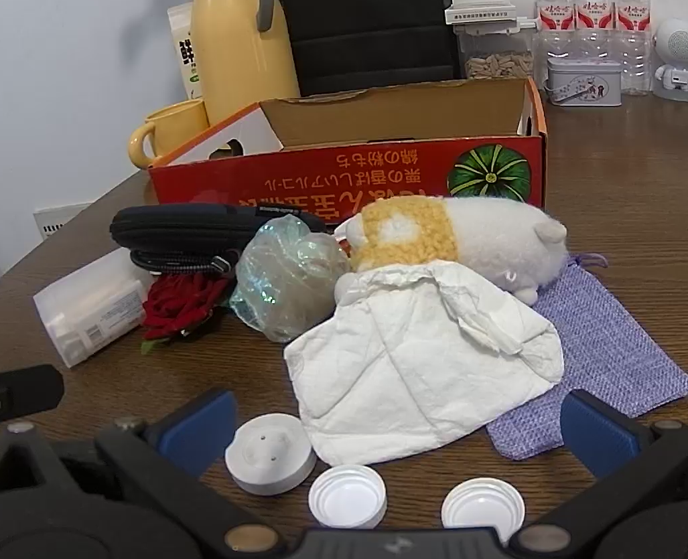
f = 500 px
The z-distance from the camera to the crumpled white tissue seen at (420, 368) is 20.2 cm.
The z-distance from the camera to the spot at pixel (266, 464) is 20.2 cm.
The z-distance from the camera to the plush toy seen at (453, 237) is 25.2 cm.
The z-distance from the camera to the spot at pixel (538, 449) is 18.3 cm.
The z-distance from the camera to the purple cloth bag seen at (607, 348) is 22.1 cm.
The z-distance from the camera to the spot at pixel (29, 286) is 44.2 cm.
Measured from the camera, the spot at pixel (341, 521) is 17.1 cm away.
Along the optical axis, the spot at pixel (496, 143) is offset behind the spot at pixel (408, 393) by 11.2 cm.
